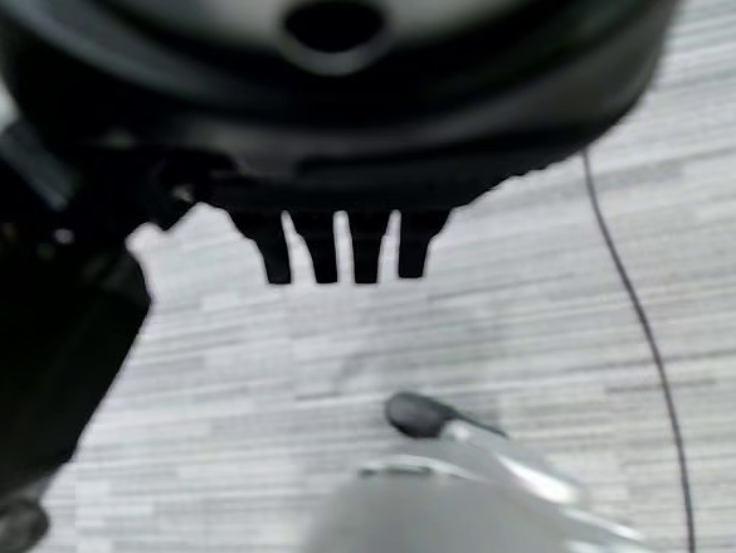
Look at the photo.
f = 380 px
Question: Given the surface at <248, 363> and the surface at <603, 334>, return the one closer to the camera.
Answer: surface at <603, 334>

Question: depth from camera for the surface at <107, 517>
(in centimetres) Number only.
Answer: 69.0

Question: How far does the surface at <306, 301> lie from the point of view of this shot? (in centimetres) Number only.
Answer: 66.0

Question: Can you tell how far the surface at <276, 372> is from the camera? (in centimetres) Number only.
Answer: 65.7

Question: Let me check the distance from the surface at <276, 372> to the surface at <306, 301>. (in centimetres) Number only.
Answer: 13.6

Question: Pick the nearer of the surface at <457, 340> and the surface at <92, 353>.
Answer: surface at <92, 353>

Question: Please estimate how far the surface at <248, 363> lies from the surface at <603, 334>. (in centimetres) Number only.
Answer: 57.3

